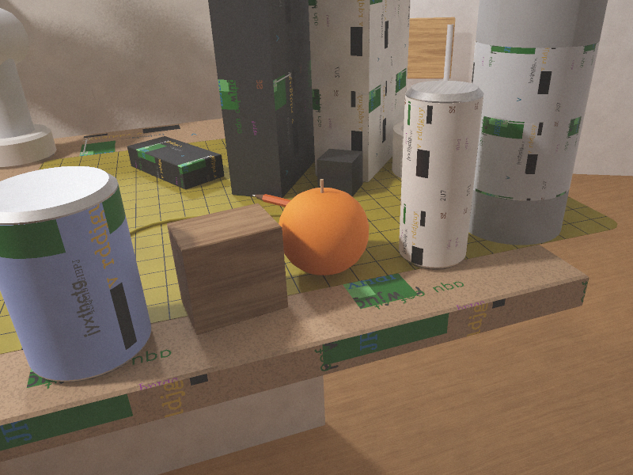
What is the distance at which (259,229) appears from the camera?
0.328m

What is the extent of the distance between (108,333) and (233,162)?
26.9cm

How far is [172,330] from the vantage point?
13.54 inches

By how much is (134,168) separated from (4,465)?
869 millimetres

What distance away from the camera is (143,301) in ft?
1.060

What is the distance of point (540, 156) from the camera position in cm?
39.2

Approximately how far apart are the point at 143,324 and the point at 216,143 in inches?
17.08

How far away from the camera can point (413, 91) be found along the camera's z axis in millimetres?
351

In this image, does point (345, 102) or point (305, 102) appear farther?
point (305, 102)

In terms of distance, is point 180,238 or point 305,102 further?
point 305,102

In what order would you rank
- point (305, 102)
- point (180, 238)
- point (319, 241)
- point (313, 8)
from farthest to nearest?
point (305, 102) > point (313, 8) > point (319, 241) > point (180, 238)

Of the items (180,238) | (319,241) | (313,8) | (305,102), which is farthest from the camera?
(305,102)

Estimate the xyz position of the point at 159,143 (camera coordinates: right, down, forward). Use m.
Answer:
(-0.193, -0.115, 0.631)

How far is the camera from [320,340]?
1.080ft

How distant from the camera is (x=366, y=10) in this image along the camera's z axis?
48.4cm

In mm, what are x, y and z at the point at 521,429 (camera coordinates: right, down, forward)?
(532, 499, 1339)

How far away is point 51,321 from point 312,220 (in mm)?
173

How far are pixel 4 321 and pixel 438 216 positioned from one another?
1.035ft

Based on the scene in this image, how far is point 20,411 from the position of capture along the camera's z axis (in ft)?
0.934

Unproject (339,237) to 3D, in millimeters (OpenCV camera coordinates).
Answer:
(16, 0, 361)

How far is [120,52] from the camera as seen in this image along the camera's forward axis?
2.754 feet

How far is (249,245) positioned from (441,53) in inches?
96.93

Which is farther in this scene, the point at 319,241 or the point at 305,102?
the point at 305,102
